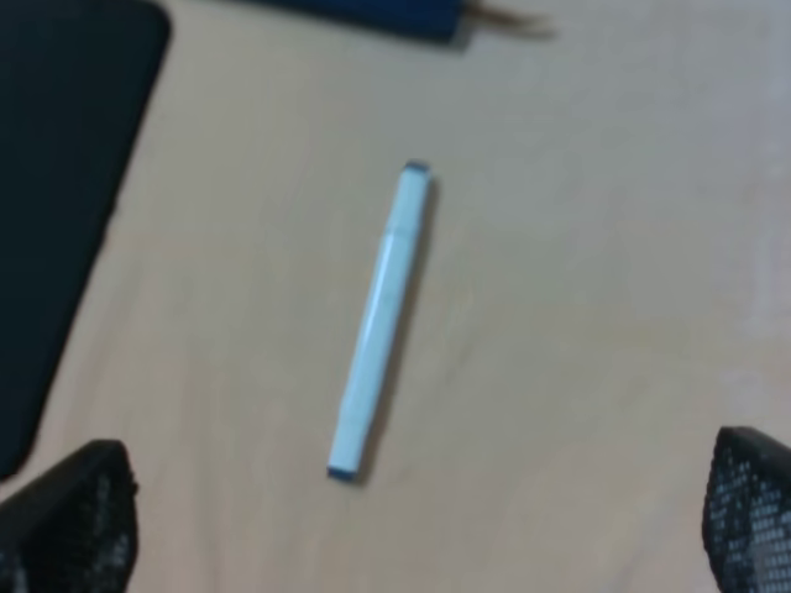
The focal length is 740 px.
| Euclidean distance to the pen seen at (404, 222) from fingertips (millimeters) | 221 |
